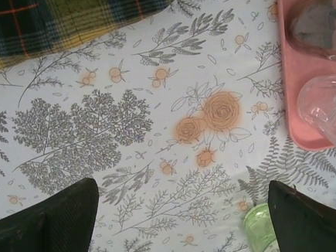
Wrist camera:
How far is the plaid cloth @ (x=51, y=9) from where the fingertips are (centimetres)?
21.2 centimeters
